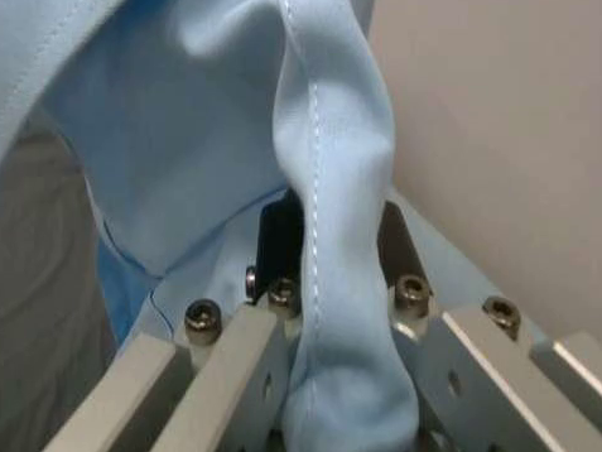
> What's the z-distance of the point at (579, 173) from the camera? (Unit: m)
I'd estimate 0.529 meters.
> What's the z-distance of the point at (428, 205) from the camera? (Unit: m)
I'd estimate 0.671 meters.
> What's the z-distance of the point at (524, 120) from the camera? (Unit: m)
I'd estimate 0.543 meters.
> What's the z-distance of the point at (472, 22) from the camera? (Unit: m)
I'd estimate 0.534 meters.
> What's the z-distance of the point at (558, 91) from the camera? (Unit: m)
I'd estimate 0.509 meters.
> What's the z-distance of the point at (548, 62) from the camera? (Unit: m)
I'd estimate 0.503 meters.
